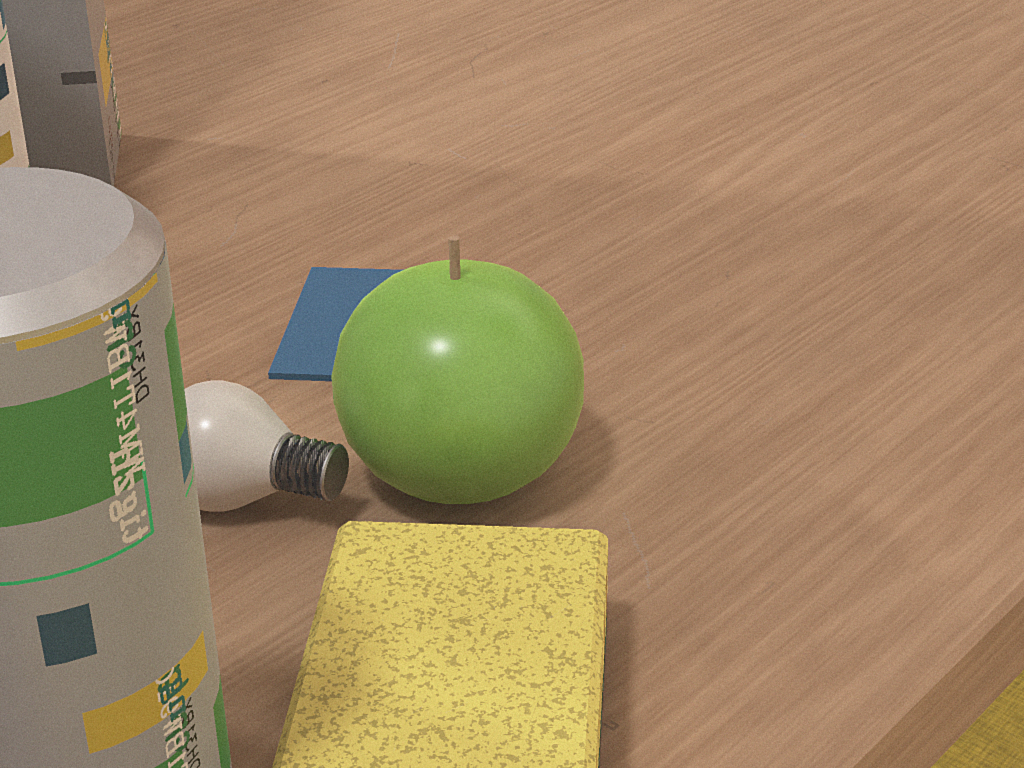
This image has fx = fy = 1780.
What's the distance from my viewpoint to the bulb @ [254, 450]?
41.5 centimetres.

Which is the more faraway one, the point at [345, 268] or the point at [407, 426]?
The point at [345, 268].

Does the point at [52, 333] or the point at [109, 752] sit farther from the camera?
The point at [109, 752].

How much distance separates the camera from the point at [745, 707]?
36.9 centimetres.

The bulb @ [254, 450] from the point at [52, 333], distance?
17.2 centimetres.

